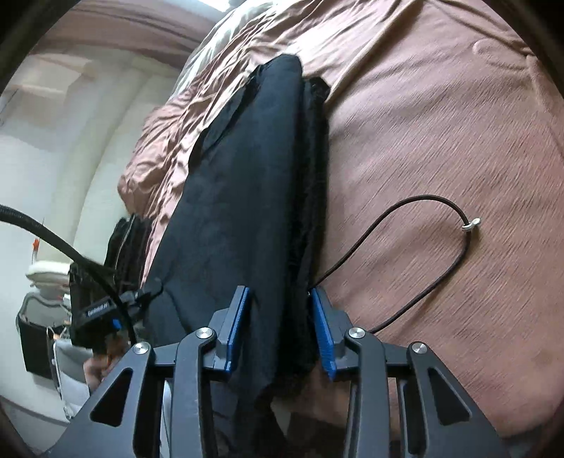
**Is the point at <345, 166> or is the point at <148, 249> the farther one from the camera?**
It's the point at <148, 249>.

**Is the point at <348, 338> farther from the camera than the point at <344, 254>, or is it the other way around?**
The farther one is the point at <344, 254>.

**What's the distance to the point at <130, 88> from the camera position, in mm?**
It's 1038 mm away.

**Is the point at <148, 91> or the point at <235, 216> the nearer one?**
Pretty sure it's the point at <235, 216>.

**I need the actual distance from the point at <148, 91> to the point at <235, 216>, not the on-screen one. (Unit: mm)**
Looks like 1637 mm.

**How far is the point at <345, 166> away from the point at <130, 88>, in mm?**
Roughly 1727 mm in a straight line.

**Can you measure the point at <348, 338> to the point at <148, 249>, in mm?**
roughly 676 mm

